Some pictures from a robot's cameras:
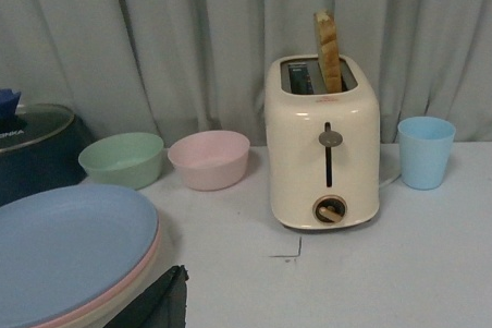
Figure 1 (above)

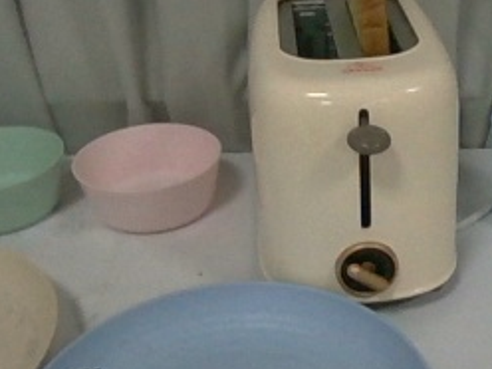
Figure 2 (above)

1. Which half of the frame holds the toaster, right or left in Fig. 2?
Right.
